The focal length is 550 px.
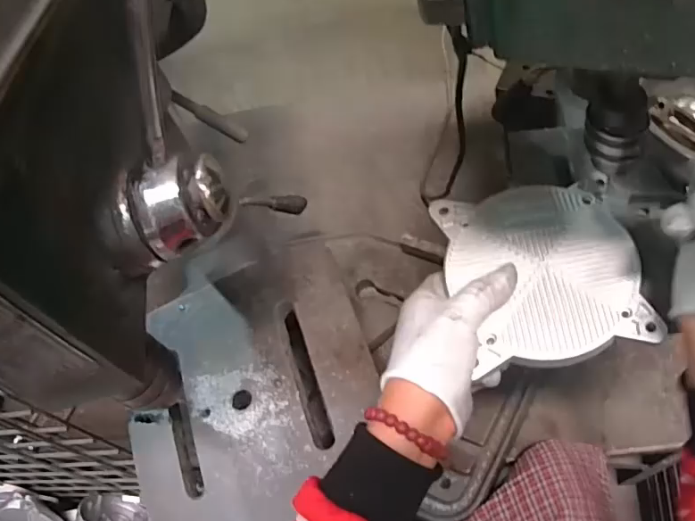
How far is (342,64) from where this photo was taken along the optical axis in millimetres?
1289

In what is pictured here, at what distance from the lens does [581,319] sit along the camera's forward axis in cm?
34.2

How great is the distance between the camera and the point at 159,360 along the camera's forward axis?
38.9 centimetres

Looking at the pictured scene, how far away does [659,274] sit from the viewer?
35.3 cm

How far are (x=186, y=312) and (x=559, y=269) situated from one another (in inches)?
14.61

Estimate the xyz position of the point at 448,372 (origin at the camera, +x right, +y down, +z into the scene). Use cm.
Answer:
(6.0, 6.7, 32.1)

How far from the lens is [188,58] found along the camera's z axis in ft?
4.269

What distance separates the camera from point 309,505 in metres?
0.312

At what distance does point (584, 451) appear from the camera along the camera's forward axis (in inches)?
23.03

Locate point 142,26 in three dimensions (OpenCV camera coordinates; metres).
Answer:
(-0.105, -0.120, 0.247)

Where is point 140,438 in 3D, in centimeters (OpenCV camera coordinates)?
(-20.7, 16.6, 49.0)

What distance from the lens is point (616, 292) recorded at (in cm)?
34.3

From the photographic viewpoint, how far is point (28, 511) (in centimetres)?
72.9
